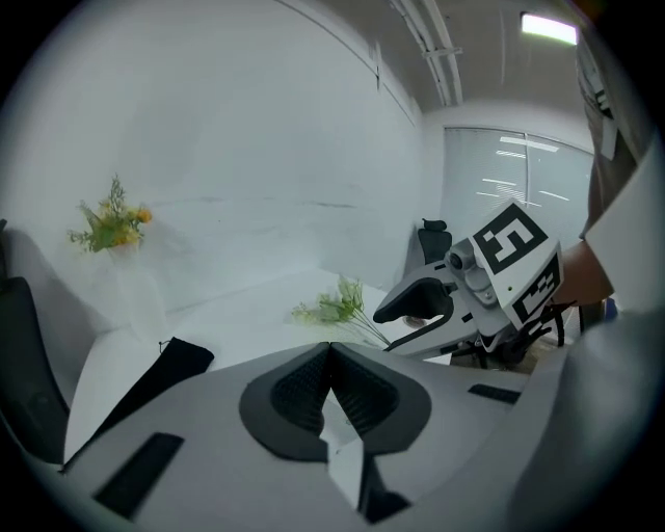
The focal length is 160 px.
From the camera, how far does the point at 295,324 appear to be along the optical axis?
0.364 meters

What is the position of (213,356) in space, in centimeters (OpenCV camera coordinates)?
(-22.3, 17.5, 23.3)

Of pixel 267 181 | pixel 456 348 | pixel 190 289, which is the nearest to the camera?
pixel 456 348

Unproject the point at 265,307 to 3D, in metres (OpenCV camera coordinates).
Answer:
(-0.185, 0.119, 0.423)

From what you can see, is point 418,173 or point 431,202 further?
point 431,202

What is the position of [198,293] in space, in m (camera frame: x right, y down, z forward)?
(-0.400, 0.086, 0.392)

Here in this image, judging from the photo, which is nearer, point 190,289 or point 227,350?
point 227,350

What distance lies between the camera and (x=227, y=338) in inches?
11.64

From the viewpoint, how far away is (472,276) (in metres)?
0.119

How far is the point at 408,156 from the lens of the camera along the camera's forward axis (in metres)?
1.253

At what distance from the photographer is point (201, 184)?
0.327m

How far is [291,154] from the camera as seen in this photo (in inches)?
19.54

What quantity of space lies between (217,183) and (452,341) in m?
0.581

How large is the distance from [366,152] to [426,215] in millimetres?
1504

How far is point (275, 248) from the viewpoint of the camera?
56.3cm

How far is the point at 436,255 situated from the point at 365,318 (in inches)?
62.12

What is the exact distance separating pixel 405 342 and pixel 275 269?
534 millimetres

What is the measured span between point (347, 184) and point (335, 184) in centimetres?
9.8

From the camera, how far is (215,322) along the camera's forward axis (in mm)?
336

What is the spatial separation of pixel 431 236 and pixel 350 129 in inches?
57.01

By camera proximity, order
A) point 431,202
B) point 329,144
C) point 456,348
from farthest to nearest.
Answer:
point 431,202, point 329,144, point 456,348

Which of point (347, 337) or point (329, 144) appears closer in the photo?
point (347, 337)

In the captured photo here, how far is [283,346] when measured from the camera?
29.5 cm
